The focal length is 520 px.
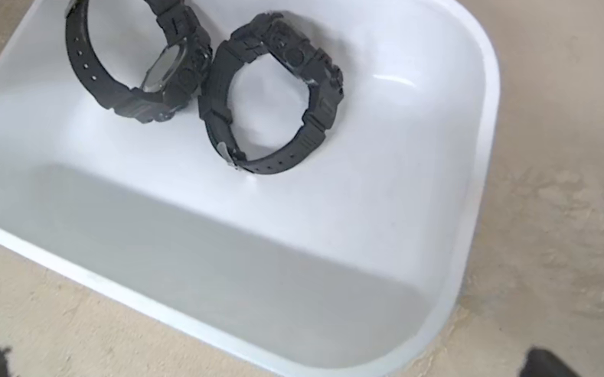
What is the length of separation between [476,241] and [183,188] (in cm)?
15.6

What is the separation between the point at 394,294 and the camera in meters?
0.260

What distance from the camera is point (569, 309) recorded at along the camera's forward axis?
0.248 m

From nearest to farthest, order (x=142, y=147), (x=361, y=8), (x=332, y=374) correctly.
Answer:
(x=332, y=374) < (x=361, y=8) < (x=142, y=147)

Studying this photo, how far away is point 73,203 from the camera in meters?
0.301

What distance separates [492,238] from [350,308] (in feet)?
0.244

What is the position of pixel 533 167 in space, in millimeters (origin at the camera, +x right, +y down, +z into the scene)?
(114, -12, 268)

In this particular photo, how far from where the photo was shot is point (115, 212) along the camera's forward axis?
29.5 cm

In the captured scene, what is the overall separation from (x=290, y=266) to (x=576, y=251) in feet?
0.437

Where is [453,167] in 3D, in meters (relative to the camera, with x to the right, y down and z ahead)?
(0.073, -0.011, 0.260)

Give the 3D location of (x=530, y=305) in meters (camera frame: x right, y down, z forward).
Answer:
(0.101, 0.046, 0.251)

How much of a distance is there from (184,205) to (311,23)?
0.388 feet

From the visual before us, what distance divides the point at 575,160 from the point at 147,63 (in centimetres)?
25.0

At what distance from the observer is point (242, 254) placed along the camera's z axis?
0.277 metres

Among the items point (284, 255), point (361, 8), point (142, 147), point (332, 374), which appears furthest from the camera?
point (142, 147)

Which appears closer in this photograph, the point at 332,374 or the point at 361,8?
the point at 332,374

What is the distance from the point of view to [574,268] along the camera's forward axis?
25.2cm

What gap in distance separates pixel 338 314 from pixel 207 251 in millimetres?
74

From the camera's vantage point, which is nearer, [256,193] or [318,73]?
[318,73]

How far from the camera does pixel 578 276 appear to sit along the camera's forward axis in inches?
9.89

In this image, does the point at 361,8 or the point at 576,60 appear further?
the point at 576,60

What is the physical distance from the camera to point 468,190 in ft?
0.661

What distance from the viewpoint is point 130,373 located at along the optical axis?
0.271 metres
